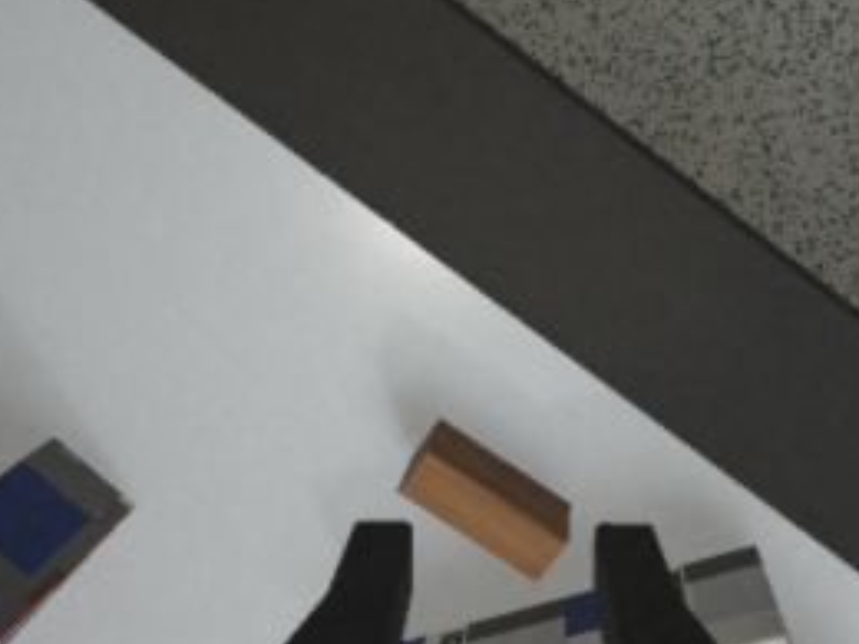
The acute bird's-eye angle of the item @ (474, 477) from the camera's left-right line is 32°.
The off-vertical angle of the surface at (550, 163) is 90°.
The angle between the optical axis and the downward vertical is 21°.
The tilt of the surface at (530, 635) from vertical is 0°.
